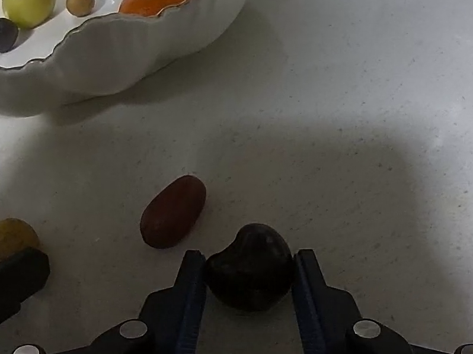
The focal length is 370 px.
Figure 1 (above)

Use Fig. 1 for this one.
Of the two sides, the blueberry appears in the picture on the left.
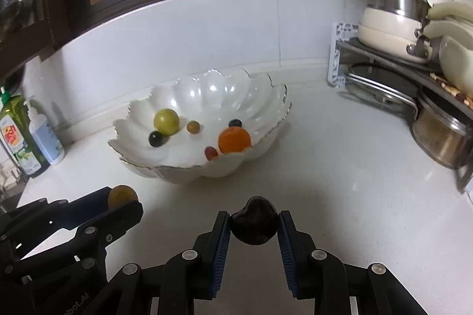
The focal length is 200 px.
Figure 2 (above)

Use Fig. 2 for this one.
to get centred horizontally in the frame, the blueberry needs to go right.
